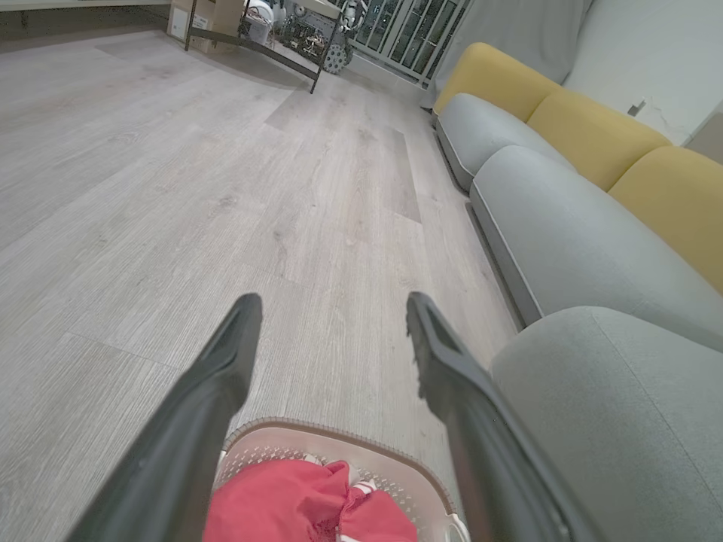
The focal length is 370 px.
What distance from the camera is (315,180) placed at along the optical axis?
4.427 feet

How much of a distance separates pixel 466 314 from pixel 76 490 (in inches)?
37.89

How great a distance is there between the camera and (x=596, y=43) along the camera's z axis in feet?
9.49

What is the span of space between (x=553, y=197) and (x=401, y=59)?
10.080 ft

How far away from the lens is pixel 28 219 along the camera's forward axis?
26.66 inches

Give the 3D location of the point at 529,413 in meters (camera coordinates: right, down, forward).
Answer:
(0.279, 0.239, 0.629)

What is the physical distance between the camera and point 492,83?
2696mm

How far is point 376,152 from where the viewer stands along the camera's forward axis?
1.91 m

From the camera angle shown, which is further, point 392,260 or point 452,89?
point 452,89

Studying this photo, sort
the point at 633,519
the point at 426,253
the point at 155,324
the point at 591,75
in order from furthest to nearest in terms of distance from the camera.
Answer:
the point at 591,75 > the point at 426,253 > the point at 155,324 > the point at 633,519

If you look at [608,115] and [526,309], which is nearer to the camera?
[526,309]

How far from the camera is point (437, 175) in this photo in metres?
2.07

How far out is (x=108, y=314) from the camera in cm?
61.2

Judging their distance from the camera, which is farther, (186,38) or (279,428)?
(186,38)

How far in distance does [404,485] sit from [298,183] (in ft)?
3.33

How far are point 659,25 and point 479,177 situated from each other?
6.137ft

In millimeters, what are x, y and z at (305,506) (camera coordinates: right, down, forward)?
(-64, 269, 420)

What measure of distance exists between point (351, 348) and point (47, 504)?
544 millimetres

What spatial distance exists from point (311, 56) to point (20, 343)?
121.80 inches

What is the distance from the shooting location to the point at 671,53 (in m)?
2.15

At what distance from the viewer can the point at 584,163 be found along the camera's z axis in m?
2.01

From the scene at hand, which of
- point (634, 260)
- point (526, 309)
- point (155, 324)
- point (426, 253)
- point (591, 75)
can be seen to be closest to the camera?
point (155, 324)

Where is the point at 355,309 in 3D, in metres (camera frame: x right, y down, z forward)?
(-0.018, 0.094, 0.906)
